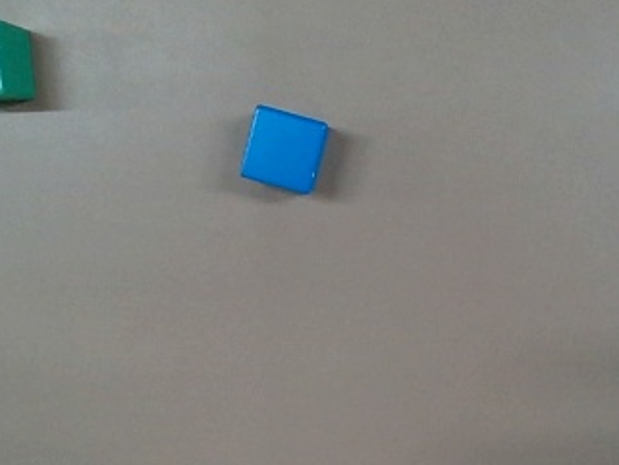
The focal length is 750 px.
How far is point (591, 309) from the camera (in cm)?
56.6
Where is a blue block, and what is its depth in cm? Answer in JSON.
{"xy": [282, 157], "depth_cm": 48.7}
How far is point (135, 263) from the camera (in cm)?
57.8
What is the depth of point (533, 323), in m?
0.570
